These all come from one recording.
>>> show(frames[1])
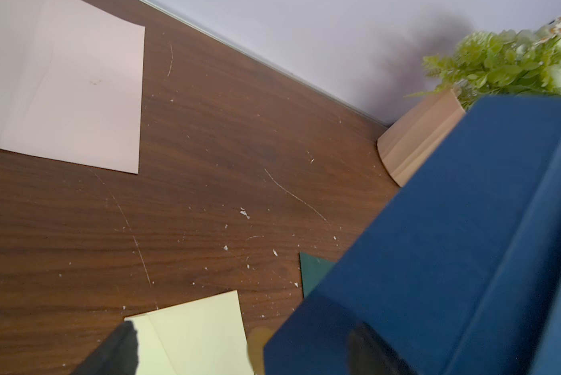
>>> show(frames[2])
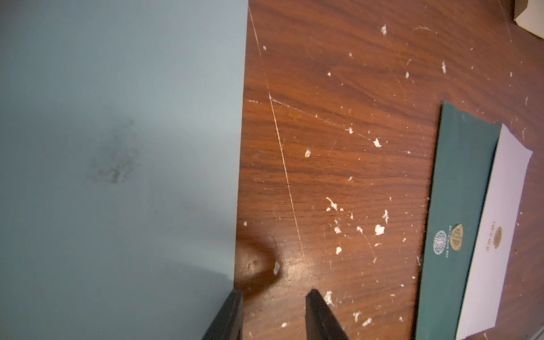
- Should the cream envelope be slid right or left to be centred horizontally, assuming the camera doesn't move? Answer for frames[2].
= left
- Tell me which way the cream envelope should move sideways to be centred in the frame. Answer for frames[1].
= right
